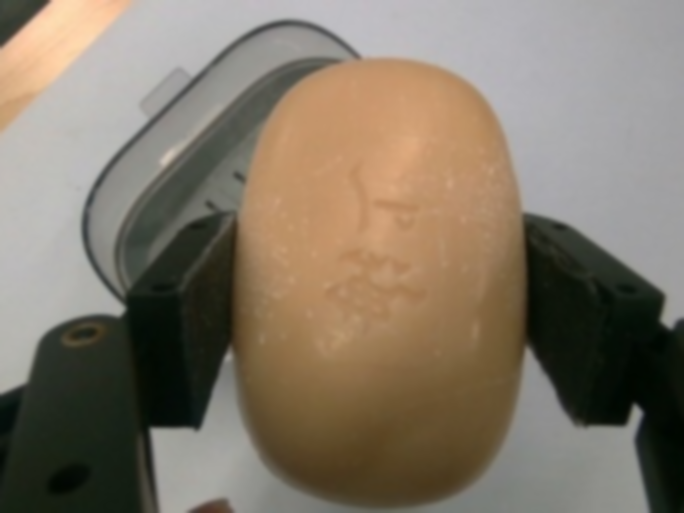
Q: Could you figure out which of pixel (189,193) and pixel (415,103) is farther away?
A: pixel (189,193)
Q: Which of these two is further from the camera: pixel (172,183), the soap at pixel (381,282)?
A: pixel (172,183)
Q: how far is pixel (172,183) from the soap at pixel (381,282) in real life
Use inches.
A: 4.9
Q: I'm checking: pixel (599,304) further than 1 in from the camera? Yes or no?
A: Yes
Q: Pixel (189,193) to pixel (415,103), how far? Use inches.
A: 4.6
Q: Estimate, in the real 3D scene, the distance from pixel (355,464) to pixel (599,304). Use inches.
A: 2.0
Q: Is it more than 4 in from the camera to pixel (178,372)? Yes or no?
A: No
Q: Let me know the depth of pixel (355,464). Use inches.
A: 3.2
